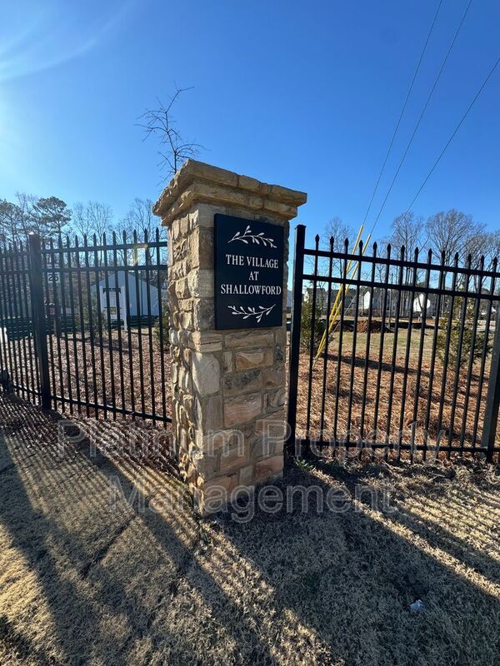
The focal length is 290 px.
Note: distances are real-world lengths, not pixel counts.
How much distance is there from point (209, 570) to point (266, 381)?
1.31m

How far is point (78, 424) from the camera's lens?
3705mm

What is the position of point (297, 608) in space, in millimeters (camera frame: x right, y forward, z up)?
(256, 1593, -1504)

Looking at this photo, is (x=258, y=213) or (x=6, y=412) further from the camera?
(x=6, y=412)

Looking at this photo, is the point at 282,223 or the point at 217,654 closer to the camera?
the point at 217,654

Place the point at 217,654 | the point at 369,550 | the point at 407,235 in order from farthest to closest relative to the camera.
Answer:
the point at 407,235 → the point at 369,550 → the point at 217,654

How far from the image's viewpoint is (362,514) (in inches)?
89.8

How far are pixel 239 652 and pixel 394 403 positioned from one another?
12.5 ft

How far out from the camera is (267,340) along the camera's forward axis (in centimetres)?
245

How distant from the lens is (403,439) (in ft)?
11.2

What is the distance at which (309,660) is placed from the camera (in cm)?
138

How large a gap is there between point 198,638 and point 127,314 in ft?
9.71

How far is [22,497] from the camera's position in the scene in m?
2.45

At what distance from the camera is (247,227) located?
218 cm

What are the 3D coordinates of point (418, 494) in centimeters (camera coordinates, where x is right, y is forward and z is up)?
(147, 254, -141)

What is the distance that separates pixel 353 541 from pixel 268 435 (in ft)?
3.07

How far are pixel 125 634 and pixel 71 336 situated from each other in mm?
11724

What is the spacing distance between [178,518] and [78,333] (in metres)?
13.0

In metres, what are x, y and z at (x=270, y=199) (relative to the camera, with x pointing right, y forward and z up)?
(0.16, 2.31, 1.06)

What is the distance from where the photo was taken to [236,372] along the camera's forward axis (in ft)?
7.47

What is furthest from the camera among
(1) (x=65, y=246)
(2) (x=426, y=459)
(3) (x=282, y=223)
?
(1) (x=65, y=246)

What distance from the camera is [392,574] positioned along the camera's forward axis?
5.93 feet

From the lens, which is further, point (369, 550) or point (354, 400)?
point (354, 400)
